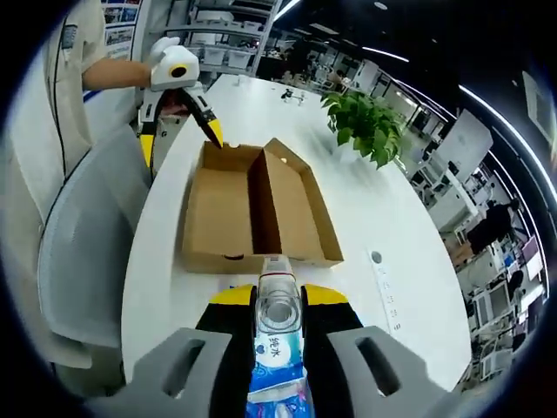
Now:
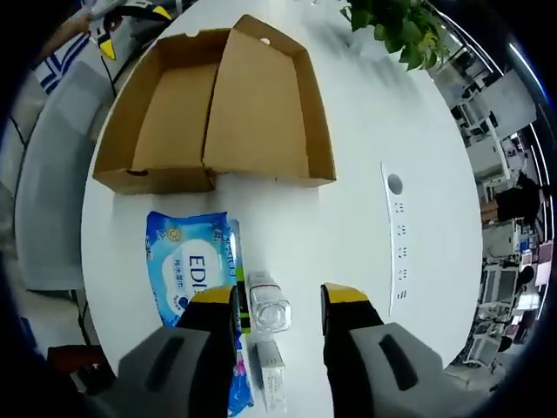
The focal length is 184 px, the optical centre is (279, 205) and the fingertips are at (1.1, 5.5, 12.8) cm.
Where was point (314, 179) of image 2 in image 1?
[328, 261]
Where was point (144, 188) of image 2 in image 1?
[214, 269]
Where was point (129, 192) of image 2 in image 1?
[197, 271]
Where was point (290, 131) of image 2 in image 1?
[310, 230]
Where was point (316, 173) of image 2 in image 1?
[329, 257]
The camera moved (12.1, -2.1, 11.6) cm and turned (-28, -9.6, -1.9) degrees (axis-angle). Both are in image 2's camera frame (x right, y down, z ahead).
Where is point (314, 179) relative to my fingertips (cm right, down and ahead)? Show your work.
Match in image 1: (328, 261)
Lens distortion: too large to triangulate
Estimated depth ≈ 21.2 cm
Right of the camera = (x − centre x) × depth / focal length = (314 − 279) × 21.2 / 184 = 4.0 cm
Down from the camera = (y − centre y) × depth / focal length = (179 − 205) × 21.2 / 184 = -3.0 cm
Offset = (right, down, depth) − fingertips = (4.0, -3.0, 21.2) − (1.1, 5.5, 12.8) = (2.9, -8.5, 8.4) cm
Is that point where the fingertips would close? no
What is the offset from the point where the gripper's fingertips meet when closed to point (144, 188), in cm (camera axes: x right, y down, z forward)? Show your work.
Match in image 1: (214, 269)
Lens distortion: too large to triangulate
Estimated depth ≈ 19.4 cm
Right of the camera ≈ -17.7 cm
Down from the camera ≈ -2.2 cm
Offset = (right, down, depth) − fingertips = (-17.7, -2.2, 19.4) − (1.1, 5.5, 12.8) = (-18.8, -7.7, 6.6) cm
Is that point where the fingertips would close? no
